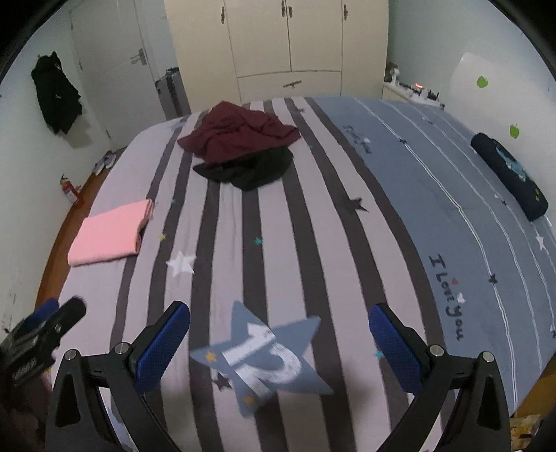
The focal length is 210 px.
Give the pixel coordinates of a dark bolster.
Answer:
[509,174]

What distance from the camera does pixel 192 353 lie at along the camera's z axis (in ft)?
0.993

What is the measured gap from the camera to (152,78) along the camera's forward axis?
4.369 feet

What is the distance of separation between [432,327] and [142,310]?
0.549m

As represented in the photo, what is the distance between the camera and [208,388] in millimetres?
269

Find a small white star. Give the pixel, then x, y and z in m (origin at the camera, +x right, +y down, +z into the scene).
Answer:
[181,263], at (-0.197, 0.046, 0.405)

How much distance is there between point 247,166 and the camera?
1.744 feet

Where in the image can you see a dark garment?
(56,94)

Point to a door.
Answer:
(111, 52)

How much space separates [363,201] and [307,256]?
0.200 metres

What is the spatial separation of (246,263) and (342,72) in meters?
1.654

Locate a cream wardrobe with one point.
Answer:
[288, 38]

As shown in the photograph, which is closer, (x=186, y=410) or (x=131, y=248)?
(x=186, y=410)

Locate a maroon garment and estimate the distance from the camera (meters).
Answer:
[236,134], 0.585 meters

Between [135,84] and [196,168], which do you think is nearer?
[196,168]

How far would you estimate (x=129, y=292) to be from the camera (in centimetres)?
37.4

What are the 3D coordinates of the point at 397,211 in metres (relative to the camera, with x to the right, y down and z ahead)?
(0.278, -0.067, 0.445)

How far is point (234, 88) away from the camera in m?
1.253

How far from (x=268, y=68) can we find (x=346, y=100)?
2.390ft

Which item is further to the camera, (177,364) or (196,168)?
(196,168)

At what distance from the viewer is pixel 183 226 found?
0.461 metres

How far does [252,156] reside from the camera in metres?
0.539

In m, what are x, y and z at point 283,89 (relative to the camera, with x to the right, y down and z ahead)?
(0.035, -1.125, 1.315)
